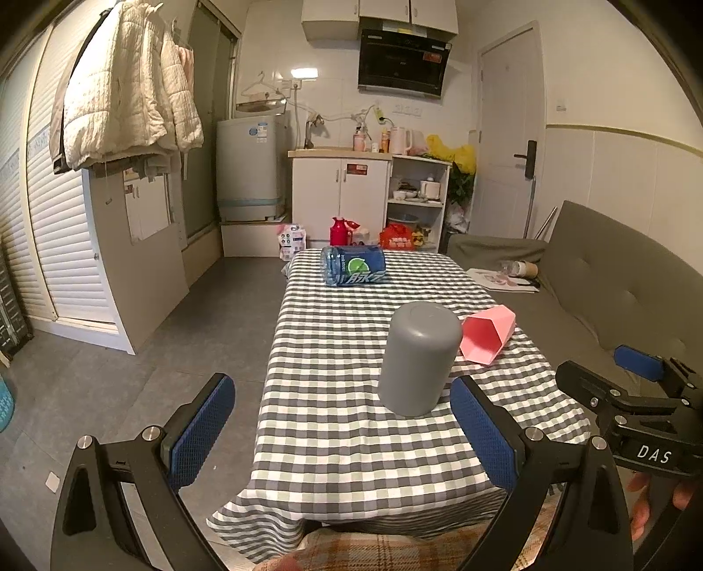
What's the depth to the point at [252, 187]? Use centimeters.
176.5 centimeters
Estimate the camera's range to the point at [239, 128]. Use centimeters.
152.3 centimeters
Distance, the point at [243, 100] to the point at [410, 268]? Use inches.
92.3 inches
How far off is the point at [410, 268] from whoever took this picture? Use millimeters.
595 millimeters
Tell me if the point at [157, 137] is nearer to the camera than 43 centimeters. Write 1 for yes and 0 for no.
0
